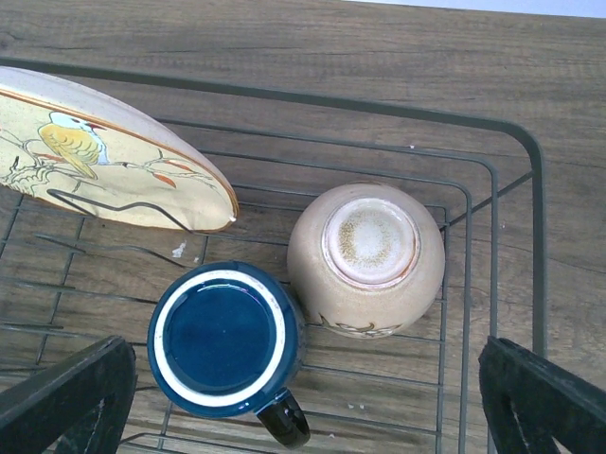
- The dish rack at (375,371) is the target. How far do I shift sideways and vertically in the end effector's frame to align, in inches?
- The gripper should go 2.1 in to the right and 5.9 in down.
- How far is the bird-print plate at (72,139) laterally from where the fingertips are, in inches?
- Close to 5.3 in to the left.
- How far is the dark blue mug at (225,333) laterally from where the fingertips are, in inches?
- Close to 1.7 in to the left.
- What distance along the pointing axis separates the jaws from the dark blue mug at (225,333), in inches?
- 3.2 in or so.
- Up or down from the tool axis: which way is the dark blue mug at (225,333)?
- It's down.
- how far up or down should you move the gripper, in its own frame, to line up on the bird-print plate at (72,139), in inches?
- Shift 1.1 in up.
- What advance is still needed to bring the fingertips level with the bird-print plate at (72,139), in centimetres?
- 13.9 cm ahead.
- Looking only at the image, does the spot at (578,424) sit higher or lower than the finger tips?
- The spot at (578,424) is lower in the image.
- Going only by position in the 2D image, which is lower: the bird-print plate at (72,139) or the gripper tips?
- In the 2D image, the gripper tips appear lower than the bird-print plate at (72,139).
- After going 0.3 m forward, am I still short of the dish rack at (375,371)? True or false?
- false
